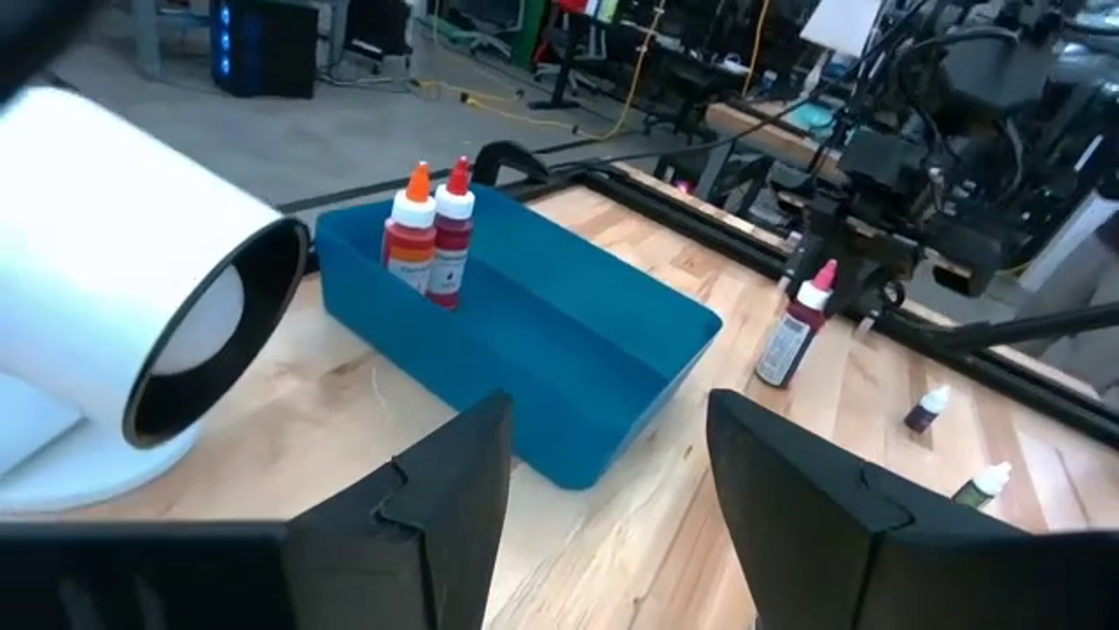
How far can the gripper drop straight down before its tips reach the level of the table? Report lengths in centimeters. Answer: 18.7 cm
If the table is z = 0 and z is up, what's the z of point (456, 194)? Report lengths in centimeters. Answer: 9.9 cm
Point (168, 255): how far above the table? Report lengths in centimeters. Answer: 13.6 cm
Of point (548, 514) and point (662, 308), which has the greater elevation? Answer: point (662, 308)
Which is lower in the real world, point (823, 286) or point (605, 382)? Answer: point (605, 382)
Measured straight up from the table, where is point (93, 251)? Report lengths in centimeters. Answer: 13.4 cm
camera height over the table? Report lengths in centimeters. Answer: 25.6 cm
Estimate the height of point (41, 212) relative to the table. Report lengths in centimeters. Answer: 14.1 cm
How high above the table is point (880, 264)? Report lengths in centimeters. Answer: 13.0 cm
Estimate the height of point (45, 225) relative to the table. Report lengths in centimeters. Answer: 13.8 cm
